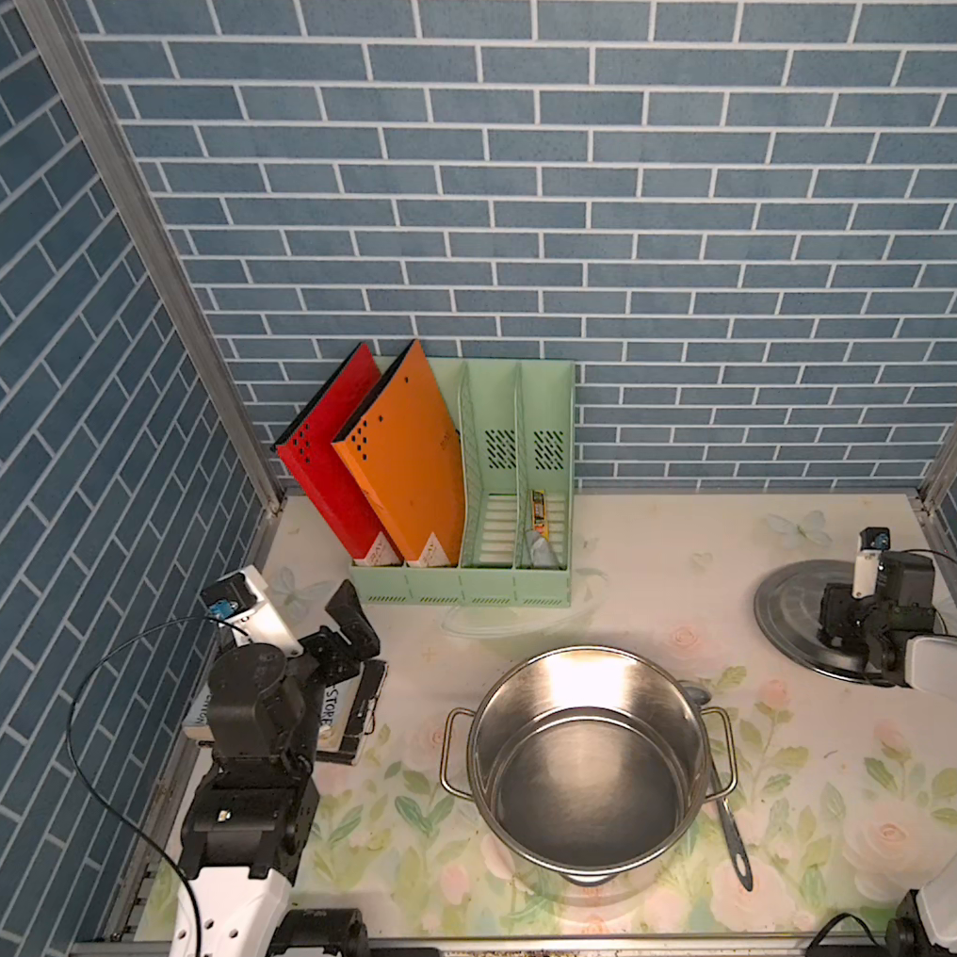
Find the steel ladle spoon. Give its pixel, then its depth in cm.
(738, 854), 84.0 cm
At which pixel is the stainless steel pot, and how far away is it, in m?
(588, 765), 0.926 m
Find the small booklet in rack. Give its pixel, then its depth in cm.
(543, 554), 111.9 cm
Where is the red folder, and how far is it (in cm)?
(308, 456), 88.8 cm
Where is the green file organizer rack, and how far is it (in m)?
(517, 512), 1.161 m
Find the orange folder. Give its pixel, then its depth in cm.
(404, 441), 91.7 cm
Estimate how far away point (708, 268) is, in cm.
94.5
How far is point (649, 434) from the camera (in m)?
1.171
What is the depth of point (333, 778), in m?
0.901
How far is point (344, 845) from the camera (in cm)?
84.7
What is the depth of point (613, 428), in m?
1.160
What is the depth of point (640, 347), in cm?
103.9
